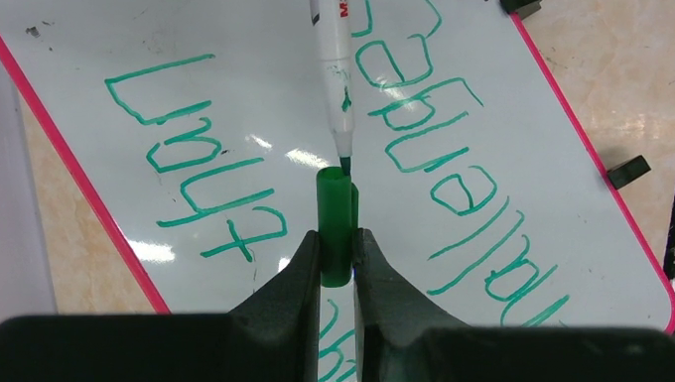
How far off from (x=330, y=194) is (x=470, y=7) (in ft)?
0.750

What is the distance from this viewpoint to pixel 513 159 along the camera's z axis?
0.288 meters

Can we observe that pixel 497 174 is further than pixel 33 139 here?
No

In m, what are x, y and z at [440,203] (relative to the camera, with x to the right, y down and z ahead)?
(0.064, 0.008, 0.268)

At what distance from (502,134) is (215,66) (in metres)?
0.189

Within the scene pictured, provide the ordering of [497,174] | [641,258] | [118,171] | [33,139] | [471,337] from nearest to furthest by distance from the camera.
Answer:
[471,337]
[118,171]
[497,174]
[641,258]
[33,139]

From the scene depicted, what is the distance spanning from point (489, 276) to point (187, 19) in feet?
0.777

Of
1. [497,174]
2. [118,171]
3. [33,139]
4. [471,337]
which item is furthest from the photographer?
[33,139]

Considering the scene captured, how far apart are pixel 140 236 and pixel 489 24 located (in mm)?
263

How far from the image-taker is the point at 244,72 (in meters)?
0.243

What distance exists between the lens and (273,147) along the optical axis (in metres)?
0.243

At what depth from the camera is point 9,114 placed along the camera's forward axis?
1.814 ft

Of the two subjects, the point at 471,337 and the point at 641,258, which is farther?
the point at 641,258

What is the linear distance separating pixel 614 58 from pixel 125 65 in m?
0.334

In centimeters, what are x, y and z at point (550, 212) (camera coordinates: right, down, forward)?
(14.5, 1.5, 29.1)

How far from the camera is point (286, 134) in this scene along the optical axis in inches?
9.66

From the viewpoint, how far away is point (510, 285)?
27.5cm

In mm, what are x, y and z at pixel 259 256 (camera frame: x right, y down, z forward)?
(-42, 35, 233)

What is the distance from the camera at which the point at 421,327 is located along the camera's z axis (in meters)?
0.073

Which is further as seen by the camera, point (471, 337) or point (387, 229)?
point (387, 229)

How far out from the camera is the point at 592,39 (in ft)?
1.042

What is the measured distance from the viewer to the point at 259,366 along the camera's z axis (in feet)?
0.151

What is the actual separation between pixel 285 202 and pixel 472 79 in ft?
0.502
